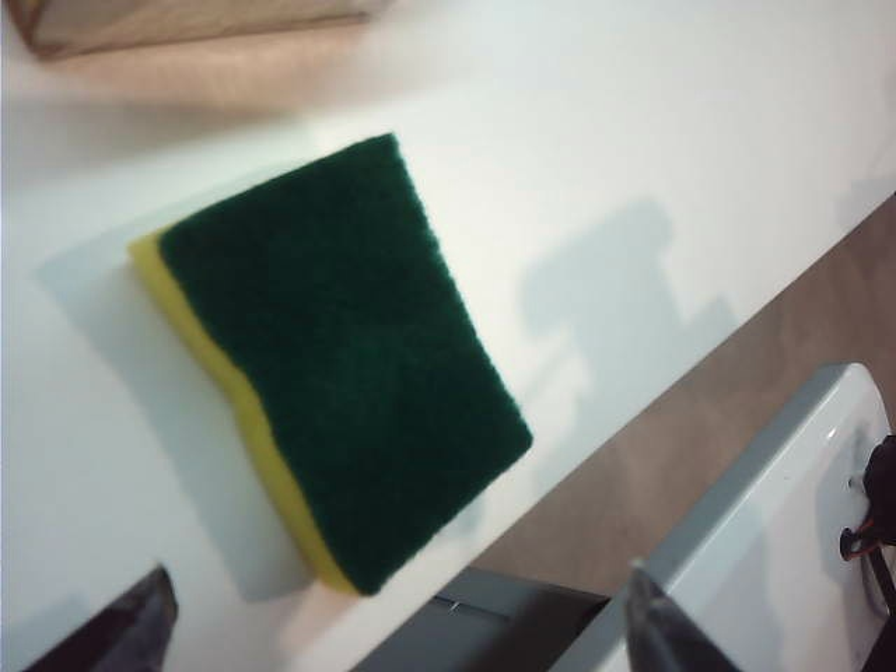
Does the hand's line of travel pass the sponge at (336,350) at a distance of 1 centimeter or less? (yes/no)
No.
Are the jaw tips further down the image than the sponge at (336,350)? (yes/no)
Yes.
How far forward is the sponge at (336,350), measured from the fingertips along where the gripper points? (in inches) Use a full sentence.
Counting only the direction the gripper points, the sponge at (336,350) is ahead of the jaw tips by 2.9 inches.
